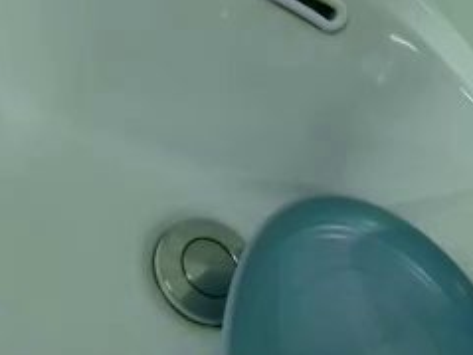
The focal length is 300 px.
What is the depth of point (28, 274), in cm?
11.2
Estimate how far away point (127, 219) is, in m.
0.15
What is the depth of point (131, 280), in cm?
13.6
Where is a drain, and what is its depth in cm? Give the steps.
Pixel: (194, 256)
Edge pixels: (180, 311), (208, 220)
Span in the image = sqrt((208 - 180)^2 + (311 - 220)^2) = 95 px
Real span ≈ 5.1 cm
Distance from the camera = focal length * real span / span in the image = 300 * 5.1 / 95 = 16.1 cm
